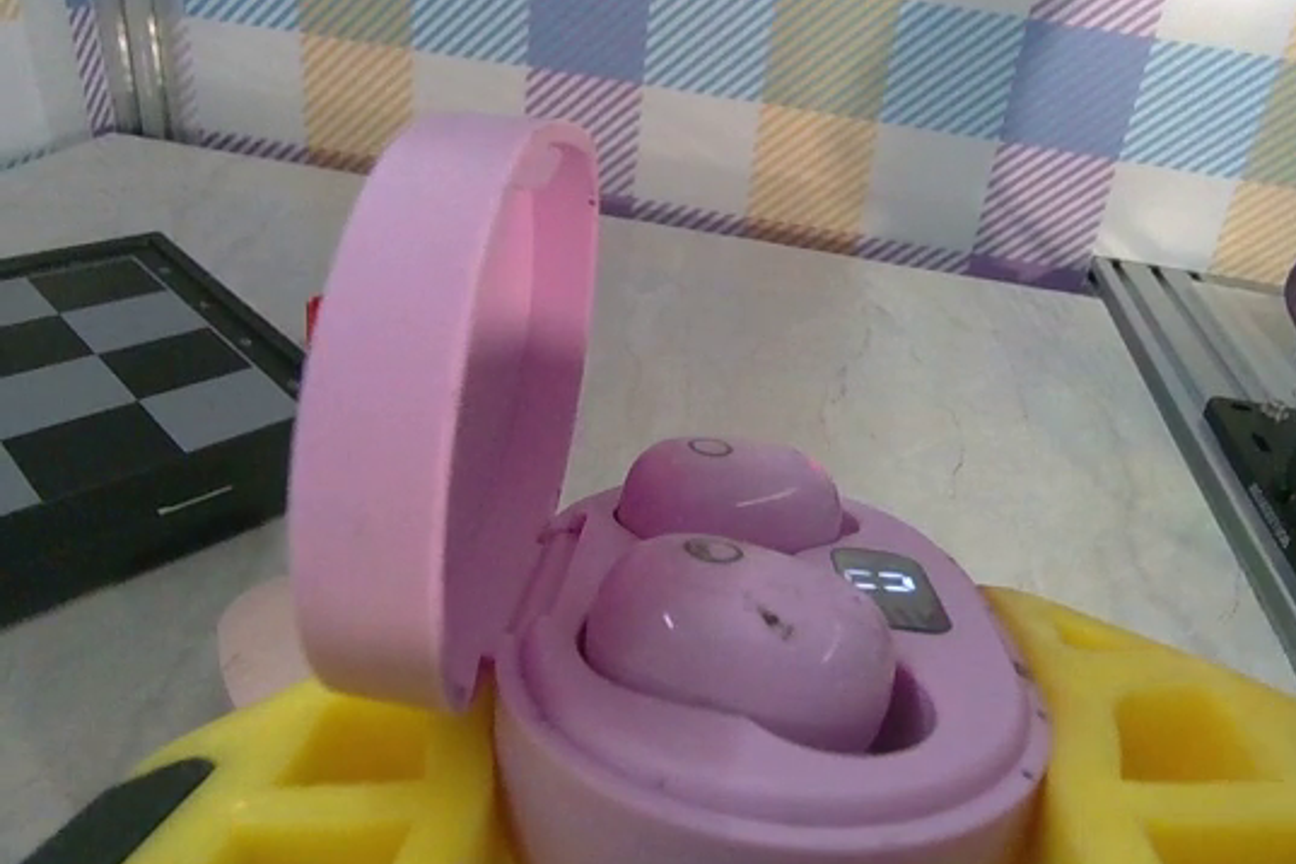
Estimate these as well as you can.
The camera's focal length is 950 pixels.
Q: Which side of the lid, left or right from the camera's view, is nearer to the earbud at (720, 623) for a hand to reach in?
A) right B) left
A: A
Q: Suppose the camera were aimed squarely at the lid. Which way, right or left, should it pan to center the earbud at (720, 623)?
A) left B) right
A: B
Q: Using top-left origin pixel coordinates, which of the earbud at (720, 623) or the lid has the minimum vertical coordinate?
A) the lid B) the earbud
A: A
